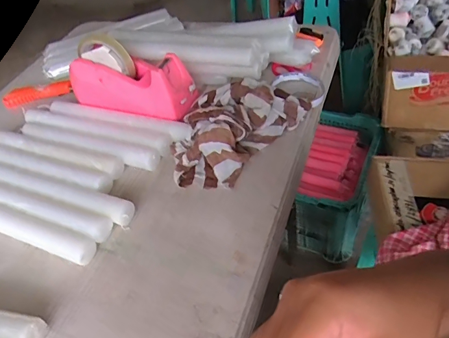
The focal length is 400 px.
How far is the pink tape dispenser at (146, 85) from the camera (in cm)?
57.4
